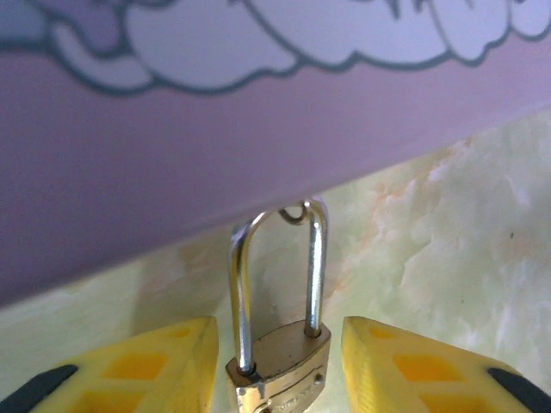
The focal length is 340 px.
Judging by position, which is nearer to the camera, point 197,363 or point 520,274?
point 197,363

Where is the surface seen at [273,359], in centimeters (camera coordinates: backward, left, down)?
(-8.7, 0.1, 3.9)

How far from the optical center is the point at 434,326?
14.7cm

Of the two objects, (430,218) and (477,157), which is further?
(477,157)

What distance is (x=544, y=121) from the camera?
0.691ft

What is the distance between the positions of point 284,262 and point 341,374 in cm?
4.7

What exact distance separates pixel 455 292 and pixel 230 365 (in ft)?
0.387

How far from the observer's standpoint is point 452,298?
15.4 centimetres

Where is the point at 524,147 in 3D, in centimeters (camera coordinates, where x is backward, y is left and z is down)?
(-19.6, -14.6, -3.4)

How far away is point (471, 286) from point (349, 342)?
0.340 ft

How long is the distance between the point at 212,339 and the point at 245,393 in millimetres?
16

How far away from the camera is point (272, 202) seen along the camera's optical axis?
0.091 ft

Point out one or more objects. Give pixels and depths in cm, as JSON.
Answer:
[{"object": "small brass padlock", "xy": [280, 366], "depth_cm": 8.6}]

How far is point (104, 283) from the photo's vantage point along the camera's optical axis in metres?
0.087

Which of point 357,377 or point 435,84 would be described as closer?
point 435,84

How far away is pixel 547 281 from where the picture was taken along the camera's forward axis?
19.9cm

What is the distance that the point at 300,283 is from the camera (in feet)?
0.378

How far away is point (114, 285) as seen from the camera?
88 millimetres
